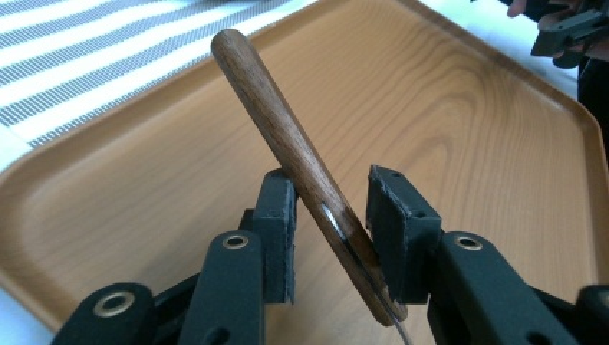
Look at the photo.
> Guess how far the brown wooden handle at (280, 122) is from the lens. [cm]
8.8 centimetres
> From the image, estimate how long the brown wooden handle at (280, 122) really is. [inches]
3.7 inches
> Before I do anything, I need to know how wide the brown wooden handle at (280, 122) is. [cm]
1.0 centimetres
